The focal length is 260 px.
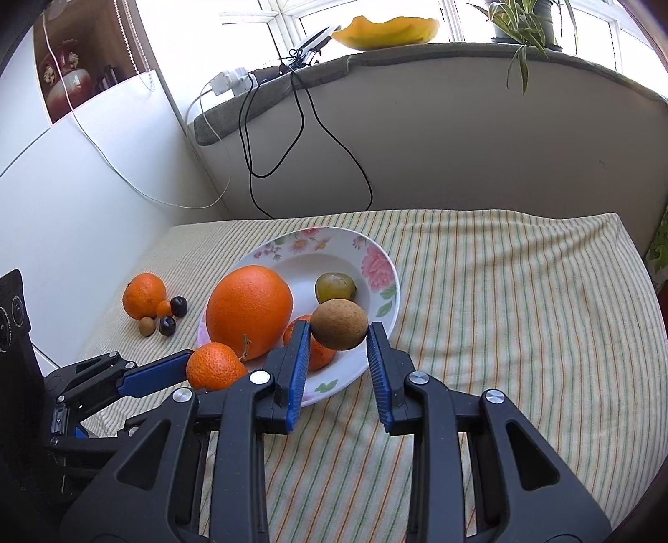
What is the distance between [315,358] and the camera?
16.2 centimetres

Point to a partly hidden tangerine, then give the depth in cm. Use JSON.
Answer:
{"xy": [319, 355], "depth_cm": 16.2}

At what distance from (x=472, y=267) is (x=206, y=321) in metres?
0.227

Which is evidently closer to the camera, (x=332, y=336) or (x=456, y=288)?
(x=332, y=336)

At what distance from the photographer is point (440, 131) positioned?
0.358 meters

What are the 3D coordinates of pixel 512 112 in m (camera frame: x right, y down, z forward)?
(0.280, -0.240, 0.279)

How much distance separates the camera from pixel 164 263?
397 millimetres

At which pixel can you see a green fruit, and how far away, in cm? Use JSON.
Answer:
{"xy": [335, 287], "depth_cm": 20.0}

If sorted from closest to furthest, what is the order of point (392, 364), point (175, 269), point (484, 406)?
point (484, 406) < point (392, 364) < point (175, 269)

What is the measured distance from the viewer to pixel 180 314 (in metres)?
0.272

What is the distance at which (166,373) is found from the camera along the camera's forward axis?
0.386 feet

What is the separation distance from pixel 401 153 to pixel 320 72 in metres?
0.204

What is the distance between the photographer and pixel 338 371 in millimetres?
154

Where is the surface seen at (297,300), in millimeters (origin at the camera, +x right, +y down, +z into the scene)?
(-36, 33, 234)

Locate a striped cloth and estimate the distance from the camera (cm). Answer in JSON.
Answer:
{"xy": [522, 301], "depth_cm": 16.5}

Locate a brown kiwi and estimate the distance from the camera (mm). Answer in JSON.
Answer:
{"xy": [339, 323], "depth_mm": 112}

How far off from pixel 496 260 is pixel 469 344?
8.7 cm

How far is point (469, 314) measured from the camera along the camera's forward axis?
0.177m

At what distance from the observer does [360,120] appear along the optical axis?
0.392 m

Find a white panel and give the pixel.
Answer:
(62,200)

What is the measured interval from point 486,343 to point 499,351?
0.012 metres

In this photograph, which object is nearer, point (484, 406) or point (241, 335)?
point (484, 406)

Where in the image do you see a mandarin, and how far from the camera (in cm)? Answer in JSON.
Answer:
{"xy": [214, 368], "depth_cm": 11.2}
